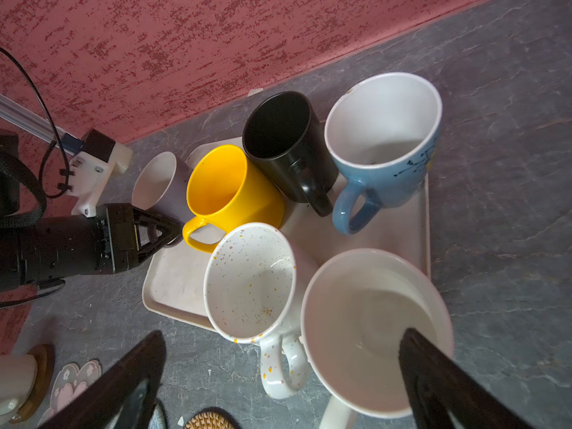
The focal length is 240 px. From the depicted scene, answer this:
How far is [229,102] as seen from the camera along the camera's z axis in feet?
1.577

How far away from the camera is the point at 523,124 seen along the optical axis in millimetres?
237

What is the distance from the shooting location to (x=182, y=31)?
1.254 feet

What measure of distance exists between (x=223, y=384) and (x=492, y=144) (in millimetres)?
369

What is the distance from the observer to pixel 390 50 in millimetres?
342

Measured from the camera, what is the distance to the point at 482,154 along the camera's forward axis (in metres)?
0.243

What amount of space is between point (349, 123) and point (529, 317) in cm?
19.9

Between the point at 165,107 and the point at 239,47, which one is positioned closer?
the point at 239,47

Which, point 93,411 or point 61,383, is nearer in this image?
point 93,411

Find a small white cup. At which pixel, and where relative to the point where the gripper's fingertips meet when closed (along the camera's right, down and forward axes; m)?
[159, 181], offset (-0.176, -0.092, 0.239)

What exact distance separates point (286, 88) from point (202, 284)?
32.7 cm

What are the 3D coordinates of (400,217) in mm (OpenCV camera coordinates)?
(117, 3, 253)

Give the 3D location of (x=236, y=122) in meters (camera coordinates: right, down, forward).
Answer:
(-0.093, -0.159, 0.439)

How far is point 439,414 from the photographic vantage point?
7.6 cm

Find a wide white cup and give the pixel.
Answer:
[367,334]

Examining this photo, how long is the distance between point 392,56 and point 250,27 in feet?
0.717

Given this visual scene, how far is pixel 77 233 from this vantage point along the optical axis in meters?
0.232

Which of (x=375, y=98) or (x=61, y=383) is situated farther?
(x=61, y=383)

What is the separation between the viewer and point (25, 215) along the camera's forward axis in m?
0.199
